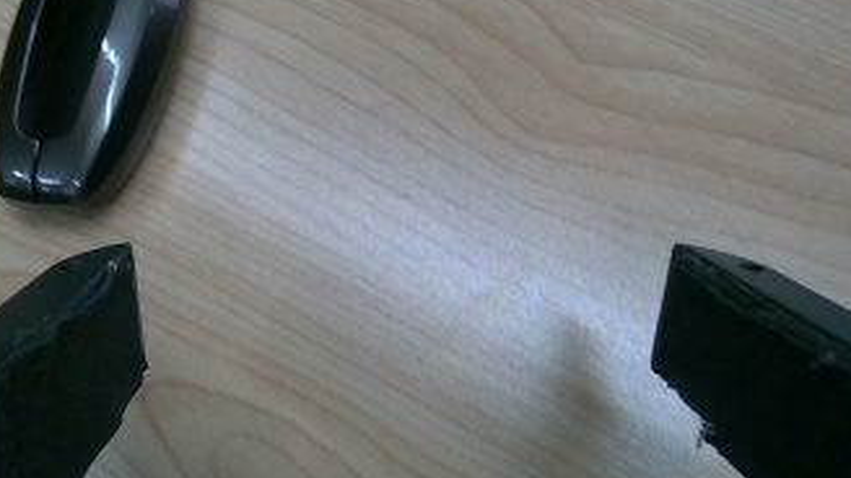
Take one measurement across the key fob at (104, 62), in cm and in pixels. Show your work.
Physical size ≈ 3.7 cm
Endpoints: (12, 36), (164, 79)
Size in pixels = √((164 - 12)² + (79 - 36)²) = 158 px
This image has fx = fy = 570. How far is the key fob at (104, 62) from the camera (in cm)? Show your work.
Depth = focal length × physical size / size in pixels = 570 × 3.7 / 158 = 13.3 cm
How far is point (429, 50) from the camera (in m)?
0.144
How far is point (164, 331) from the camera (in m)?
0.125
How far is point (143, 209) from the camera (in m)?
0.135
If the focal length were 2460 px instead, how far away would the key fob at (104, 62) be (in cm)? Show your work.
Depth = focal length × physical size / size in pixels = 2460 × 3.7 / 158 = 57.6 cm
